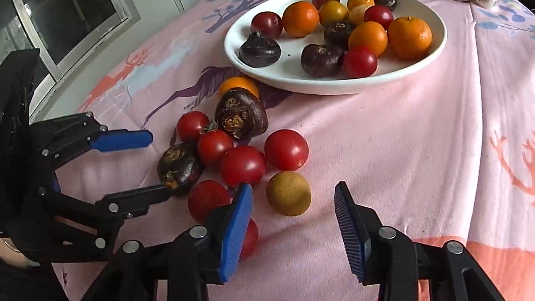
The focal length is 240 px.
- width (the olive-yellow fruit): 3 centimeters
